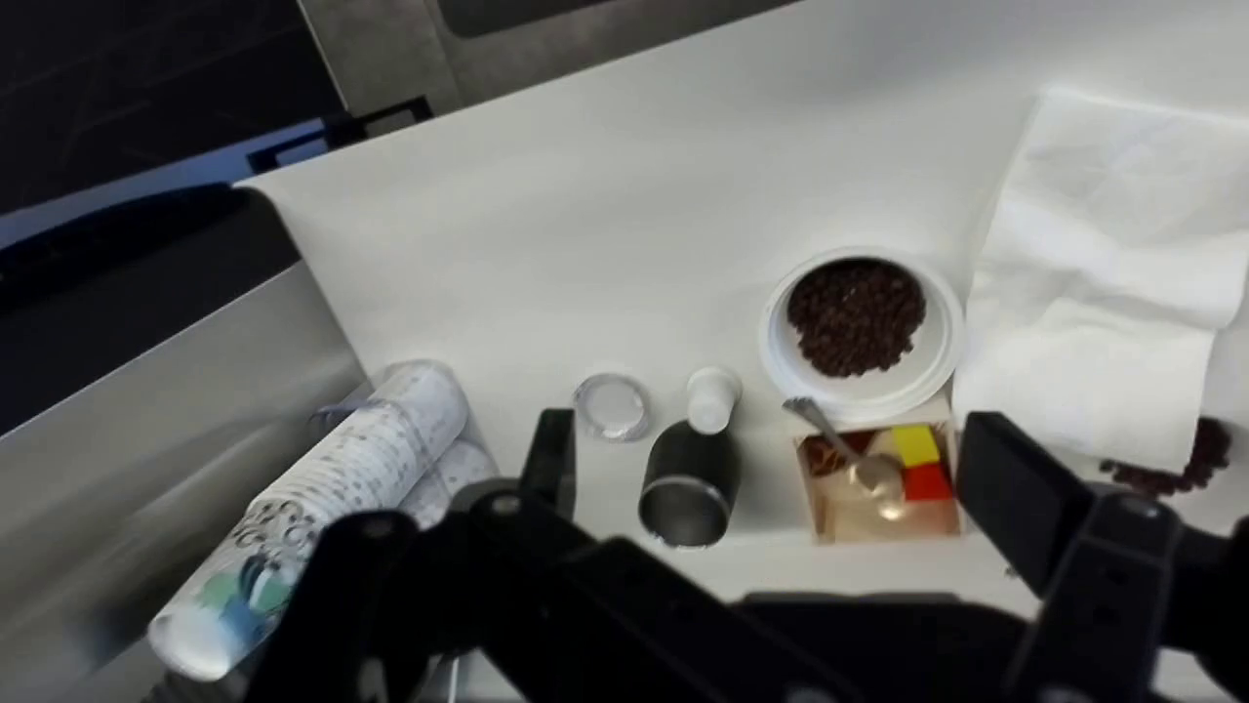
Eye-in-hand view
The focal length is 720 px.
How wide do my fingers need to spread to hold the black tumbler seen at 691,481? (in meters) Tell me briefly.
About 0.076 m.
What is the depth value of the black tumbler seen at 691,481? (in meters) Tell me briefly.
Depth: 0.589 m.
